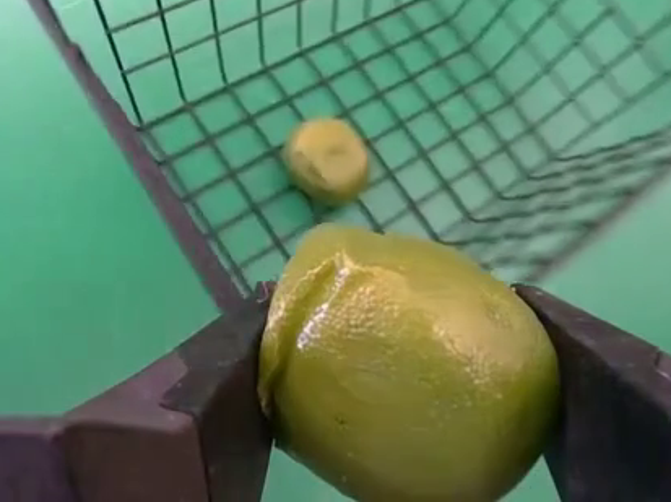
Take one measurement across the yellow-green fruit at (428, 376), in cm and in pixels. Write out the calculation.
Physical size: about 4.7 cm
Endpoints: (262, 347), (556, 399)
Size in pixels = sqrt((556 - 262)^2 + (399 - 347)^2) = 299 px
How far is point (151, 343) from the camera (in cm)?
27.3
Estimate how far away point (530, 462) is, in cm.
8.0
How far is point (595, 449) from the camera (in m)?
0.074
